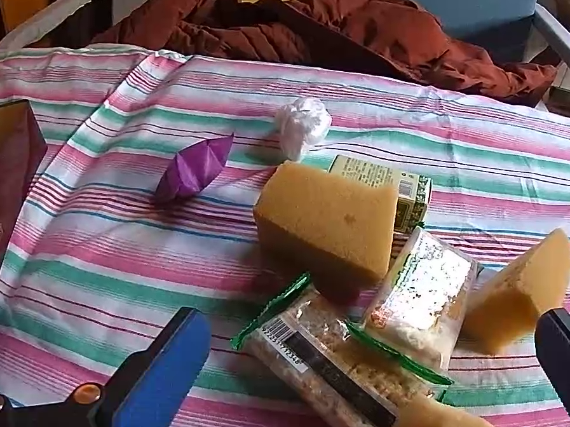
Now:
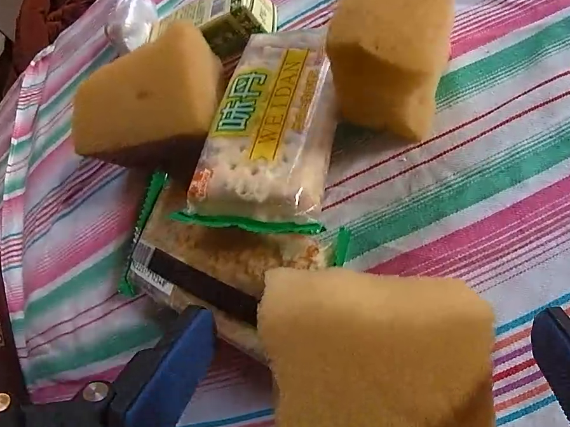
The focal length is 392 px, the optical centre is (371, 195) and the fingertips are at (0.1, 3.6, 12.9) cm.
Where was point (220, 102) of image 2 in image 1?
[394, 263]
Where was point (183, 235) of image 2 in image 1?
[324, 335]
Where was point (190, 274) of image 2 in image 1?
[327, 366]
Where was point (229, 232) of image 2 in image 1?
[380, 355]
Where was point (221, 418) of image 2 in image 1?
out of view
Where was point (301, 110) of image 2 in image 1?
[453, 305]
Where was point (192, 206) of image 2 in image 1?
[365, 325]
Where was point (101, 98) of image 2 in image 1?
[312, 194]
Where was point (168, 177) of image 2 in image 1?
[316, 284]
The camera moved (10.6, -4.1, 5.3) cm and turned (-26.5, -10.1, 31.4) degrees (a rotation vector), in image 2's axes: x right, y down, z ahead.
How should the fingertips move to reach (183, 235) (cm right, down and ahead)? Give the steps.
In image 1: (324, 335)
Lens distortion: too large to triangulate
Estimated depth ≈ 14.9 cm
Right of the camera ≈ -7.8 cm
Down from the camera ≈ 1.6 cm
From the fingertips = (right, down, depth) - fingertips = (-7.8, 1.6, 14.9) - (0.1, 3.6, 12.9) = (-7.9, -2.0, 2.0) cm
Between the fingers? no
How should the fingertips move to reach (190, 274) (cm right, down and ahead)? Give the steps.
In image 1: (327, 366)
Lens distortion: too large to triangulate
Estimated depth ≈ 14.1 cm
Right of the camera ≈ -7.2 cm
Down from the camera ≈ 3.1 cm
From the fingertips = (right, down, depth) - fingertips = (-7.2, 3.1, 14.1) - (0.1, 3.6, 12.9) = (-7.3, -0.5, 1.2) cm
Between the fingers? no
